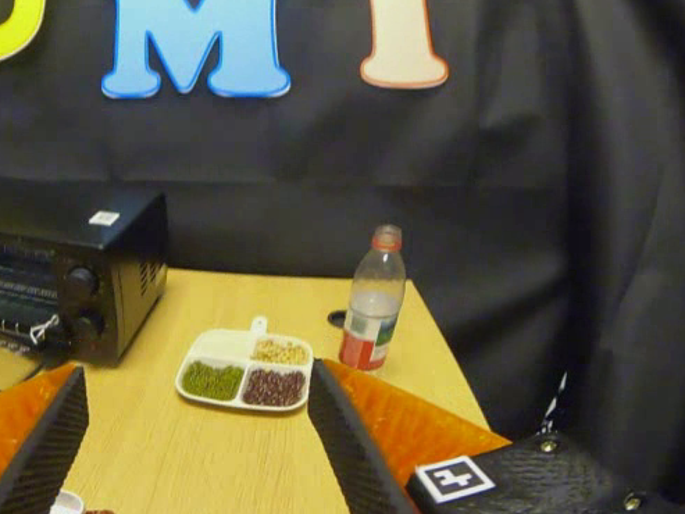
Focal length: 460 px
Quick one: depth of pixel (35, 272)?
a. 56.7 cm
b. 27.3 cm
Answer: a
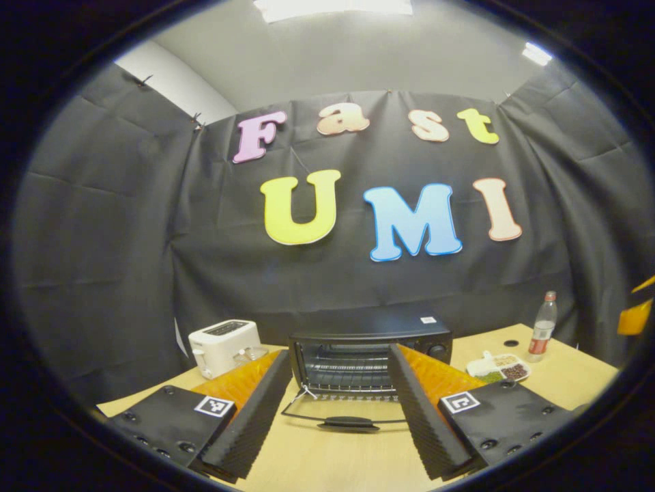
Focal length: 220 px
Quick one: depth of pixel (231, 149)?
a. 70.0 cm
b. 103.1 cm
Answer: b
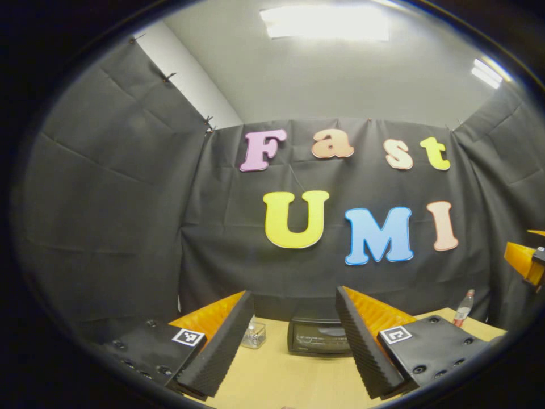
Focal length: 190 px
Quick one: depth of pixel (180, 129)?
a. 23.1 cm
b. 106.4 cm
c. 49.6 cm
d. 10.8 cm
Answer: b
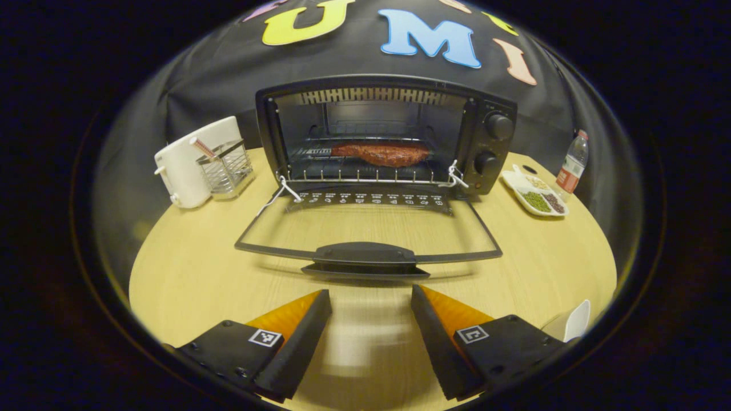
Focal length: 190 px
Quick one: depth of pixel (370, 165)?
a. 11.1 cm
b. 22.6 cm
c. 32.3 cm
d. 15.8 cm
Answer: c
